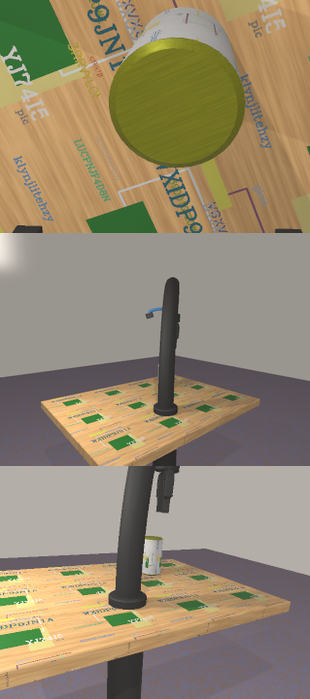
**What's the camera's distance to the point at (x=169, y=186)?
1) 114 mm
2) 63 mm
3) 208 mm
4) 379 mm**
4

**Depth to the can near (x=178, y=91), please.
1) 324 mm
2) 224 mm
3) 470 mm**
2

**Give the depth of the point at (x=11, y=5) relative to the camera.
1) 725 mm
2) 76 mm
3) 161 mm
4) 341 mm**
4

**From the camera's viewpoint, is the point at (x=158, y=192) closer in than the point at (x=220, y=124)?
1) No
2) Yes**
1

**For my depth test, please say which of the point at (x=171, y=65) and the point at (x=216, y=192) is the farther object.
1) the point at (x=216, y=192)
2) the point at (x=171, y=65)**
1

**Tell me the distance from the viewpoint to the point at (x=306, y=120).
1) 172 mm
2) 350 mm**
2

